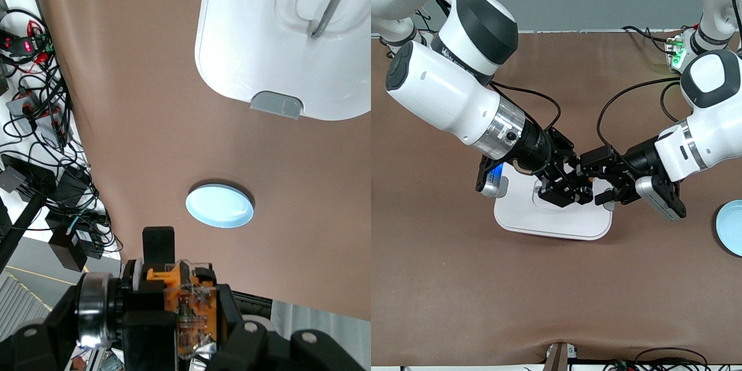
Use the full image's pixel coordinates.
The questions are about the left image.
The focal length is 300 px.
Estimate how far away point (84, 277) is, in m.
0.145
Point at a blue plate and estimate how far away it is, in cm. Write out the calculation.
Pixel: (220, 205)
Edge pixels: (186, 205), (253, 205)
Size in pixels = 253 - 186 = 67 px
Real size ≈ 18.3 cm
Distance = focal length × real size / size in pixels = 300 × 18.3 / 67 = 81.9 cm
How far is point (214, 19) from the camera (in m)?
0.328
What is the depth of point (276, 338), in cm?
11.0
